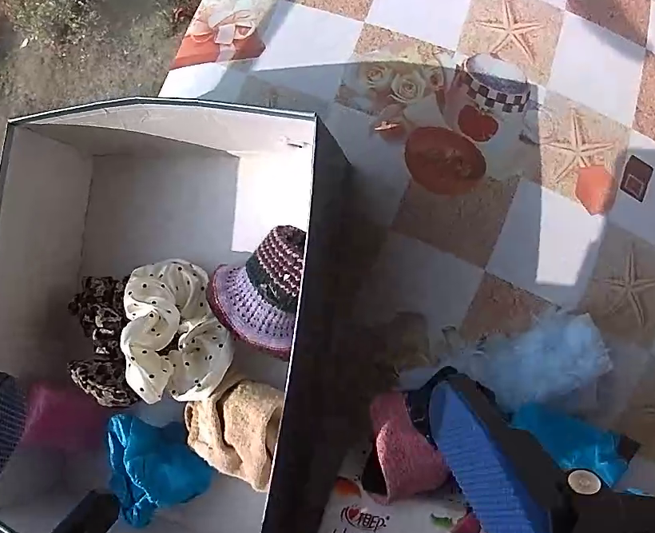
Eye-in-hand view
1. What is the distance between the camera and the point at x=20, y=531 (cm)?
About 26.7 centimeters.
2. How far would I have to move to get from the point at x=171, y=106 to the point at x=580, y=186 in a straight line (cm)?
Close to 24.8 centimeters.
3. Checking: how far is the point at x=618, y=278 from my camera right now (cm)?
27.5 centimeters, roughly.
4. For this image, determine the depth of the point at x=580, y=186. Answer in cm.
About 28.0 centimeters.
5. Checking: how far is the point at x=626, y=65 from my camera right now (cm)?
The camera is 27.2 centimeters from the point at x=626, y=65.
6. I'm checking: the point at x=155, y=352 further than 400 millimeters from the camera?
nope
